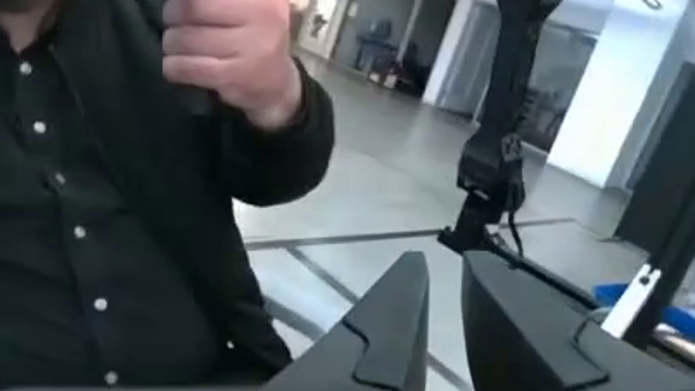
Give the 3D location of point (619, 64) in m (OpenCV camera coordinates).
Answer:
(2.308, -1.105, 4.532)

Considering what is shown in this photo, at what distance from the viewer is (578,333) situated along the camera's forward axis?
6.9cm

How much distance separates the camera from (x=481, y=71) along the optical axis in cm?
479.9

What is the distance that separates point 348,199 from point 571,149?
7.752ft

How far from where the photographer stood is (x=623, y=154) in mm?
4587

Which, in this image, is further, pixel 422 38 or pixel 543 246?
pixel 422 38

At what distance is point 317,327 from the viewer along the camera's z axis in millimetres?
2106

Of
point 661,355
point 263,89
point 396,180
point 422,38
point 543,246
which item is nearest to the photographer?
point 263,89

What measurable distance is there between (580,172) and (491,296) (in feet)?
17.034

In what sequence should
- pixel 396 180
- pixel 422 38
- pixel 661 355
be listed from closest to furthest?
pixel 661 355 < pixel 396 180 < pixel 422 38

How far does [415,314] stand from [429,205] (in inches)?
155.36

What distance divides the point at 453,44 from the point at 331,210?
7.320 feet

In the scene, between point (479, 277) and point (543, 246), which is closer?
point (479, 277)

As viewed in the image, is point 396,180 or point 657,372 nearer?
point 657,372

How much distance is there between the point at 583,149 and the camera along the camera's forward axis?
4755 mm

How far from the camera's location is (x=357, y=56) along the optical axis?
4.876 m

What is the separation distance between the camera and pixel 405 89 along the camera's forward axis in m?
4.878

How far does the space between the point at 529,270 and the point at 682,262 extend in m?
0.193

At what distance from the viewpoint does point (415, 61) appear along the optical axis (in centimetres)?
481.5

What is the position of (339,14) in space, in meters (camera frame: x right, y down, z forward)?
(-0.060, -1.572, 4.822)

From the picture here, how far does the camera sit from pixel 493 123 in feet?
2.324

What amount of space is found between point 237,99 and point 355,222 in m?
2.906

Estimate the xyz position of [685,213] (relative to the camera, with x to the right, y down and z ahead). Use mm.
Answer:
(361, 20, 571)
